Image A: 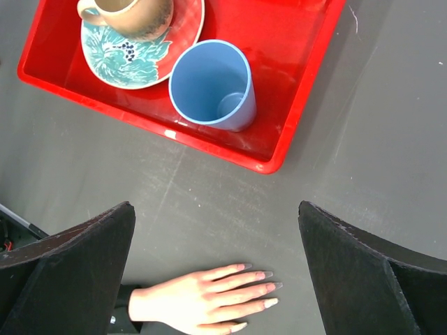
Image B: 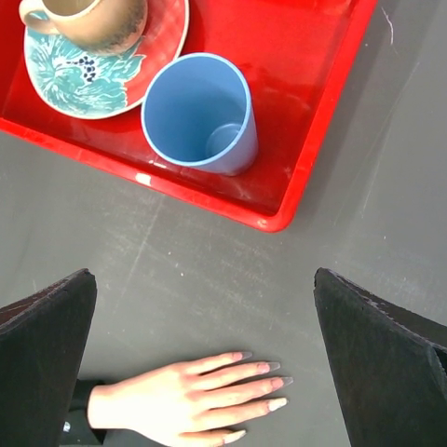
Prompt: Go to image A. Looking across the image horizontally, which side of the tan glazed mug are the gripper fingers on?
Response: right

